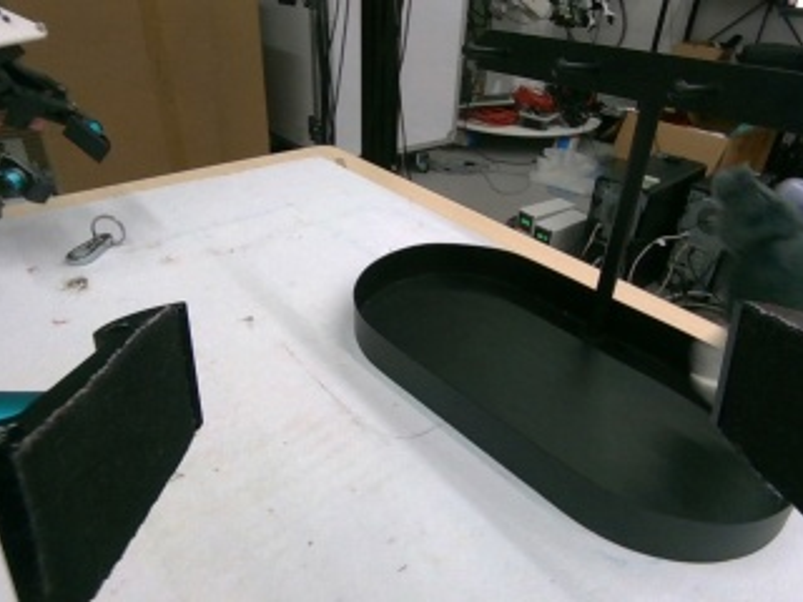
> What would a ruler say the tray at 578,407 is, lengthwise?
0.298 m
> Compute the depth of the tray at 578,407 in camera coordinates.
0.334 m
